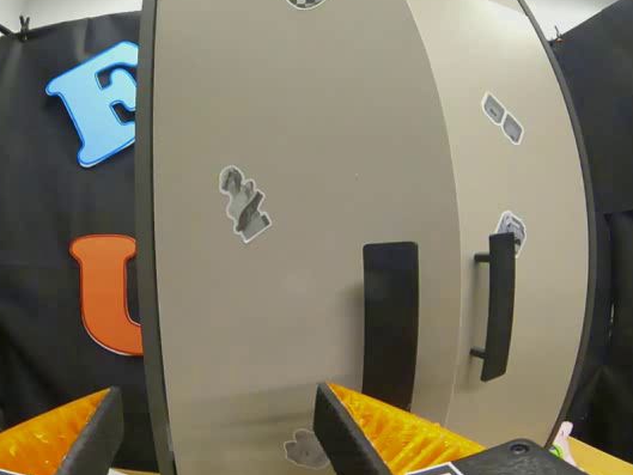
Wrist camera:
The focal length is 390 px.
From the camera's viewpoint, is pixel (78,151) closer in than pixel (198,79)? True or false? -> false
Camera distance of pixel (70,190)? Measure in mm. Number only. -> 699
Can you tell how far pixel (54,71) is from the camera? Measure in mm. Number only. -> 685
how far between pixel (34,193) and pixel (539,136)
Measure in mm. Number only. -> 898
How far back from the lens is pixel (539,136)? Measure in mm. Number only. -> 305
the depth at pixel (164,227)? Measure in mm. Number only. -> 295
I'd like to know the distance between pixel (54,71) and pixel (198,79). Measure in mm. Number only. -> 730
